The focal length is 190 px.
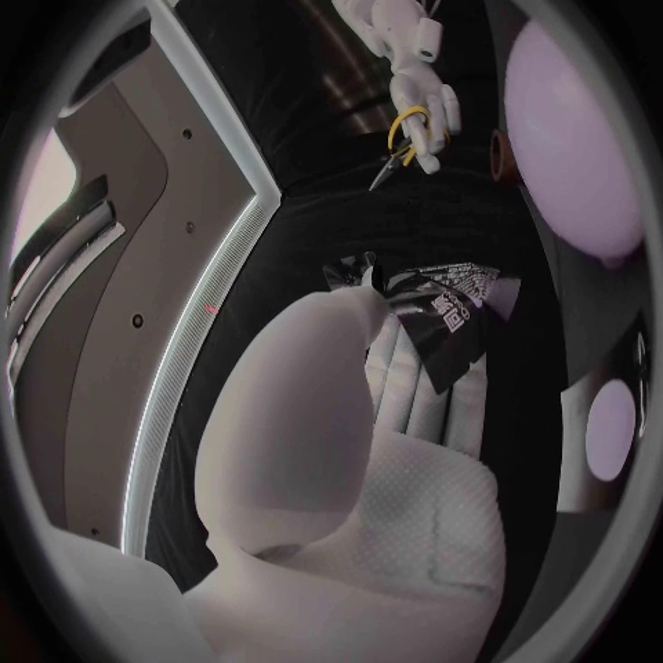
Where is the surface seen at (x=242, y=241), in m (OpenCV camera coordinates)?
(-0.725, -0.575, 1.315)

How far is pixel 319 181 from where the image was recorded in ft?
4.461

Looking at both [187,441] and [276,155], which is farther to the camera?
[276,155]

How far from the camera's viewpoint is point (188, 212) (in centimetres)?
93.3

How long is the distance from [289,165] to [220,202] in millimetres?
621

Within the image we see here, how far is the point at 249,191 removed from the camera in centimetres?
128.6

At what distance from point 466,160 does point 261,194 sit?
152.3 cm

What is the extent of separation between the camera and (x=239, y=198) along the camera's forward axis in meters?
1.229

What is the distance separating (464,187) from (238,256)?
1547 millimetres

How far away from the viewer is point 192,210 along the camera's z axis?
955 millimetres

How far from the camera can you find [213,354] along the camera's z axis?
1.036 meters

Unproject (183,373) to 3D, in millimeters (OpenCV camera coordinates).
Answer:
(-1029, 229, 1021)

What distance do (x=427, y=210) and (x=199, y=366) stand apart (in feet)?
5.024

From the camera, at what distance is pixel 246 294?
3.745 ft

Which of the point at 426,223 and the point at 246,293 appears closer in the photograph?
the point at 426,223

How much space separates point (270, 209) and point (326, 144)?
0.671 meters

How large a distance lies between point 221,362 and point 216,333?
0.246m

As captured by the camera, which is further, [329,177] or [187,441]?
[329,177]

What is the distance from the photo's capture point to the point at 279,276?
106.1 centimetres

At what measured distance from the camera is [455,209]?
2.316 ft

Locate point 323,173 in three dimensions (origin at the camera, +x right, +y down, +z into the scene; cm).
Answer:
(-8.2, -103.2, 132.0)
